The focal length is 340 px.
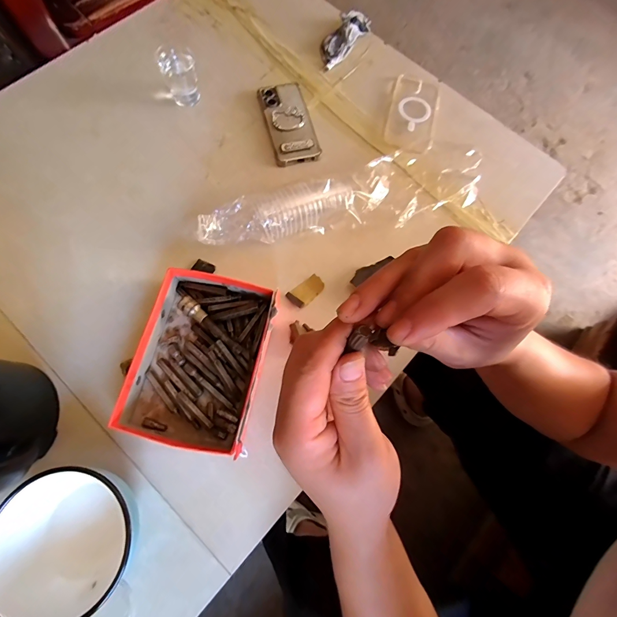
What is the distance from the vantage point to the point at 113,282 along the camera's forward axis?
1.574 feet

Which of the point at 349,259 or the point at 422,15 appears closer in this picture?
the point at 349,259

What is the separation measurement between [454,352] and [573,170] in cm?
129.7

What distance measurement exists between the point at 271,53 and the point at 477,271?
68.3 cm

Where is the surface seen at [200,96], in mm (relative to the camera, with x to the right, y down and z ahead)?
(-192, -376, 598)

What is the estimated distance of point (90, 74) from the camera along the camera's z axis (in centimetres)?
59.4

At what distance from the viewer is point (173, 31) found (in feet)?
2.045

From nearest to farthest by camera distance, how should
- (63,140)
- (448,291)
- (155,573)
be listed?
(448,291)
(155,573)
(63,140)

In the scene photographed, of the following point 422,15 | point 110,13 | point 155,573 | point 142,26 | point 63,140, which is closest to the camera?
point 155,573

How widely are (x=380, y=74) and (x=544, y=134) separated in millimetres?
898

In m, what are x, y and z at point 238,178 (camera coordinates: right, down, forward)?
(-0.114, -0.211, 0.545)

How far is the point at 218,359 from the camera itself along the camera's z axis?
1.422 ft

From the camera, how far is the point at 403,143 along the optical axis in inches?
22.39

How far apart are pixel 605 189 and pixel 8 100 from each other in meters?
1.545

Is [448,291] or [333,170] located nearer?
[448,291]

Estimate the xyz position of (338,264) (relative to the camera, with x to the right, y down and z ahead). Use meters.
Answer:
(0.044, -0.065, 0.501)

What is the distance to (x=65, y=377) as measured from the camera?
1.441ft

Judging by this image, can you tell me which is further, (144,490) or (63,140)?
(63,140)

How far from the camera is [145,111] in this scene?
586 mm

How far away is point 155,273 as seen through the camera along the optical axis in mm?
493

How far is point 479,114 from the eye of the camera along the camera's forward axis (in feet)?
1.998

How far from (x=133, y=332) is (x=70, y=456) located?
0.540ft

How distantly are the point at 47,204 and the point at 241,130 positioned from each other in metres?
0.325
